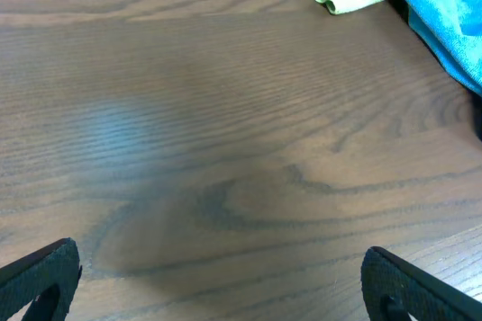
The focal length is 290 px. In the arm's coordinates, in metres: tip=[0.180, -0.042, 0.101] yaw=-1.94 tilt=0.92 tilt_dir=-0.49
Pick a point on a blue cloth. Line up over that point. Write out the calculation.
Blue cloth: at (460, 27)
Going straight down, the gripper lands at: (192, 289)
Error right in the image: about 0.289 m
Error up in the image: about 0.277 m
Image right, in the arm's axes = (cos(yaw), sin(yaw)) = (cos(-1.94), sin(-1.94)) = (-0.361, -0.933)
Image up, in the arm's axes = (-sin(yaw), cos(yaw)) = (0.933, -0.361)
Move = error right * image right + error up * image up = 0.289 * (-0.361, -0.933) + 0.277 * (0.933, -0.361) = (0.154, -0.370) m
New position = tip + move = (0.180, -0.042) + (0.154, -0.370) = (0.334, -0.412) m
Length of the move = sqrt(0.154^2 + (-0.370)^2) = 0.401 m
Lined up before moving (within 0.02 m)? 0.401 >= 0.02, so no
